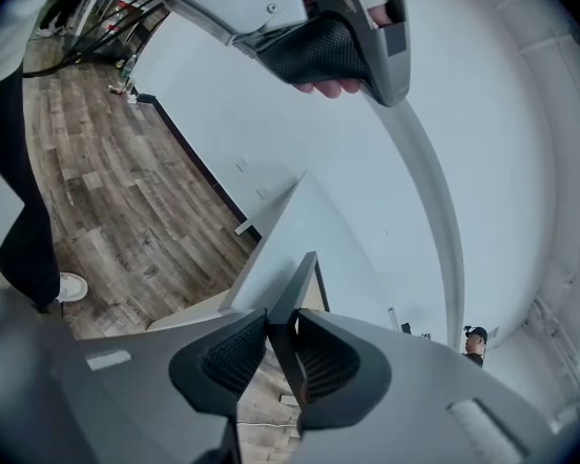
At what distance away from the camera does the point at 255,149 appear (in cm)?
104.0

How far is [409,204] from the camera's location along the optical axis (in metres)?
0.97

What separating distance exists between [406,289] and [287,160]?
1506 mm

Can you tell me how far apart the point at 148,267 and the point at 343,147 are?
131.7cm

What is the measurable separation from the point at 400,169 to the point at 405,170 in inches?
1.23

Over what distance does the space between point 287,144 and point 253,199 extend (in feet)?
1.55

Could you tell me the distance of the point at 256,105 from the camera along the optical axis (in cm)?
91.0

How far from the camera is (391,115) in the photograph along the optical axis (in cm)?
77.7

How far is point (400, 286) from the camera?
1230mm

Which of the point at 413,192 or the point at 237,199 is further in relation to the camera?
the point at 237,199

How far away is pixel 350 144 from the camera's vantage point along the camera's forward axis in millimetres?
910

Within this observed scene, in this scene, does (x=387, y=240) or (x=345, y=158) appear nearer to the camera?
(x=345, y=158)

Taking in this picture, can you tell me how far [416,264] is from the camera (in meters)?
1.12

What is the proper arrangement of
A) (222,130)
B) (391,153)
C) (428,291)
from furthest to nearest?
(428,291)
(222,130)
(391,153)

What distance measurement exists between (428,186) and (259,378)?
1.69 metres

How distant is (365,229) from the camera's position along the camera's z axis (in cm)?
111.1

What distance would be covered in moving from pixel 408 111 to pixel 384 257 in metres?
1.03

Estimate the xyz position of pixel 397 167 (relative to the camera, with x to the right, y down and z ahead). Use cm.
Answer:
(71.2, -42.7, 89.9)

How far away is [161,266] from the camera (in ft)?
2.26

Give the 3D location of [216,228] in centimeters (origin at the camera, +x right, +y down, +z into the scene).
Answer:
(-54.8, -2.6, 112.0)

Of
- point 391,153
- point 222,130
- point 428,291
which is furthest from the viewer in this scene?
point 428,291

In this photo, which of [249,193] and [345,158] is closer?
[345,158]

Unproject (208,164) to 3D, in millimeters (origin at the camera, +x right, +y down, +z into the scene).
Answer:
(-662, -556, 1156)
